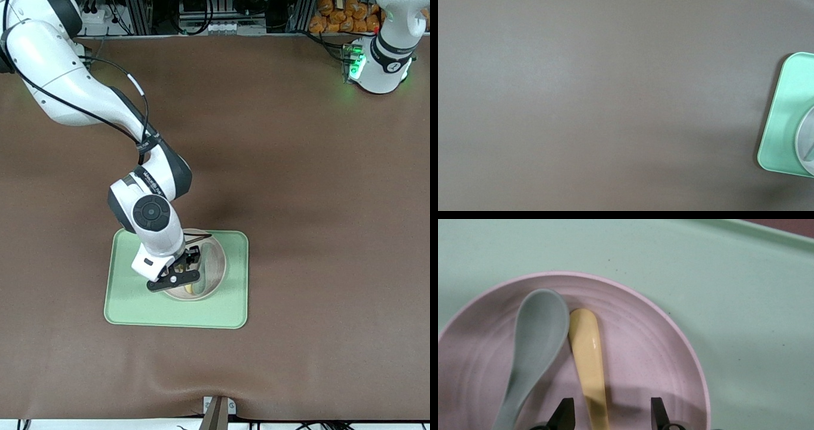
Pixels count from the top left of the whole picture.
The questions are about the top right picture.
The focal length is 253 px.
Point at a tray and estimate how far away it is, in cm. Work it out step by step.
Location: (788, 114)
Opposite edges: (785, 60), (785, 173)
Size in pixels = 173 - 60 = 113 px
Real size ≈ 25.5 cm
Distance from the camera = focal length * real size / size in pixels = 253 * 25.5 / 113 = 57.1 cm
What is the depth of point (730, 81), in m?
0.557
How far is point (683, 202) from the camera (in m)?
0.604
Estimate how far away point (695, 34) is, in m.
0.541
